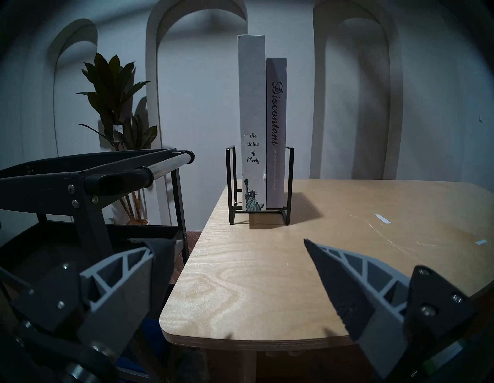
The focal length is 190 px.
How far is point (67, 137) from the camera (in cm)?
162.6
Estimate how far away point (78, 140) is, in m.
1.632
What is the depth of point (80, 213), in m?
0.218
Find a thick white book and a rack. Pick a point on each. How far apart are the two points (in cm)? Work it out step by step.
Thick white book: at (251, 44), depth ≈ 24.6 cm
Rack: at (234, 209), depth ≈ 36.5 cm
Gap across the image ≈ 24.8 cm
Depth gap = 36.5 - 24.6 = 11.9 cm
Distance = √(gap across the image² + depth gap²) = √(24.8² + 11.9²) = 27.5 cm
